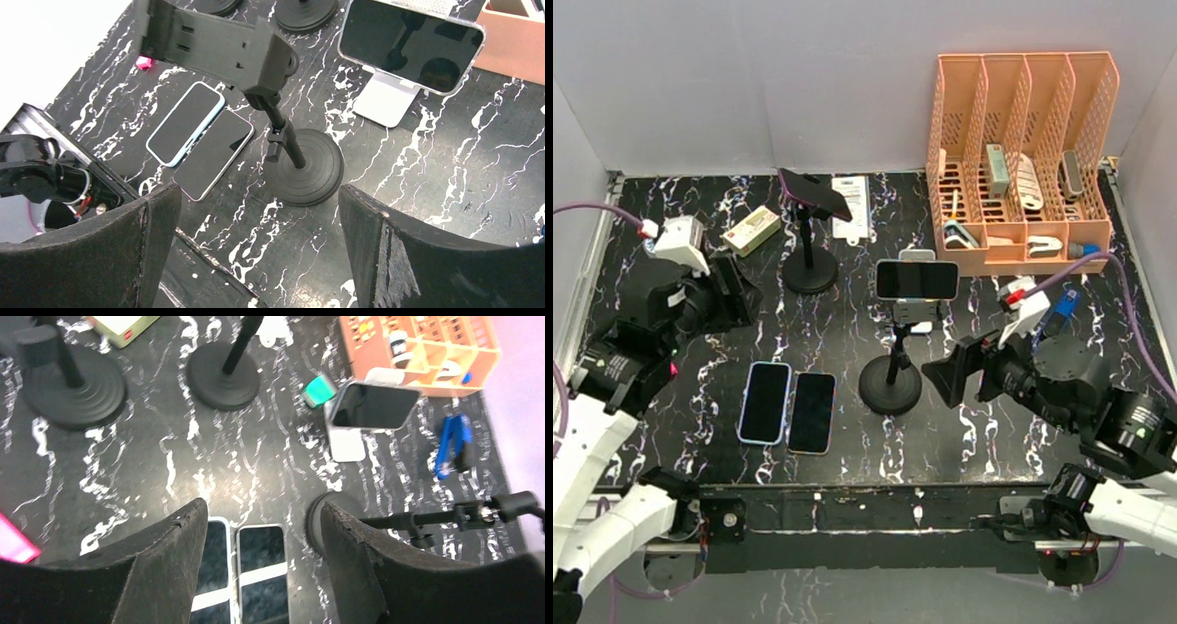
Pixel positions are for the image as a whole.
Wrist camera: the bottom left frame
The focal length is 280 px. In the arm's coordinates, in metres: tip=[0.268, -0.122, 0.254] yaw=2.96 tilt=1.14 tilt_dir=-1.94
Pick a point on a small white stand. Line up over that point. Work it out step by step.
Small white stand: at (349, 445)
Where the gripper would land: (194, 523)
Error right in the picture ≈ 0.254 m
Error up in the picture ≈ 0.137 m
Picture right, in the arm's axes = (cos(yaw), sin(yaw)) = (cos(2.96), sin(2.96)) = (-0.984, 0.181)
Picture up, in the arm's axes = (-sin(yaw), cos(yaw)) = (-0.181, -0.984)
Move = error right × picture right + error up × picture up = 0.254 × (-0.984, 0.181) + 0.137 × (-0.181, -0.984) = (-0.275, -0.089) m
New position = tip + move = (0.268, -0.122) + (-0.275, -0.089) = (-0.007, -0.211) m
Distance to move = √((-0.275)² + (-0.089)²) = 0.289 m
Lined up already (within 0.02 m)? 0.289 ≥ 0.02, so no
